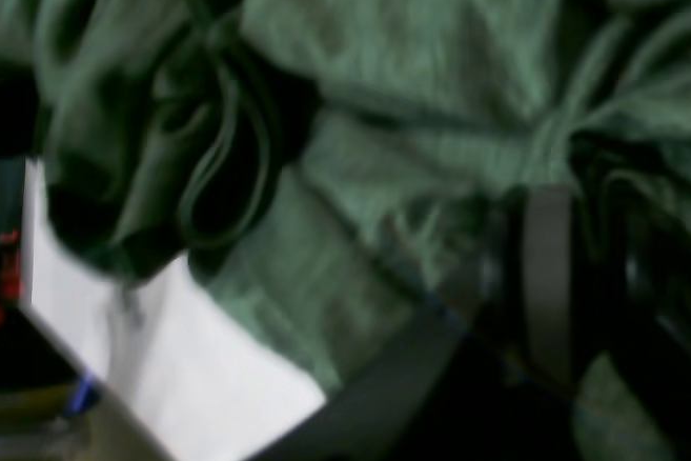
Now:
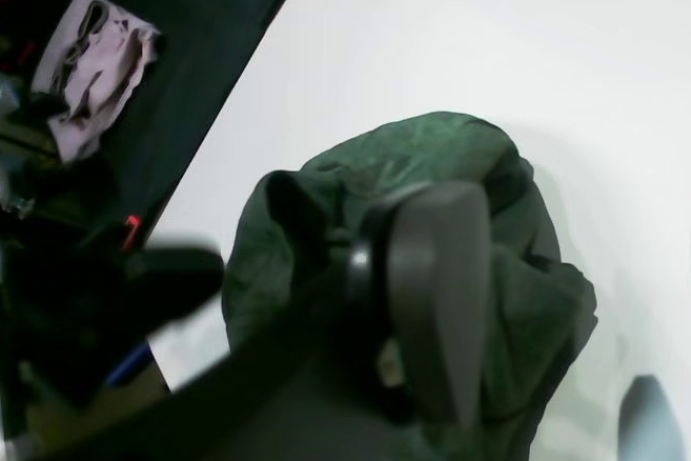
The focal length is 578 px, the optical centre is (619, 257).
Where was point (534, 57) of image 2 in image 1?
out of view
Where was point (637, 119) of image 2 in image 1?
out of view
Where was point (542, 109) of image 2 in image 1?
out of view
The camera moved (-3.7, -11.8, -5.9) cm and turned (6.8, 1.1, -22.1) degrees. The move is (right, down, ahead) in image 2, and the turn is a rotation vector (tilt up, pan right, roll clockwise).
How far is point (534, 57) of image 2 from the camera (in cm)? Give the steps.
Same point in image 1: out of view, so can't triangulate
Depth ≈ 32.2 cm
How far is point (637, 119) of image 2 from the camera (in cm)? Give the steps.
Same point in image 1: out of view, so can't triangulate
Depth ≈ 27.6 cm
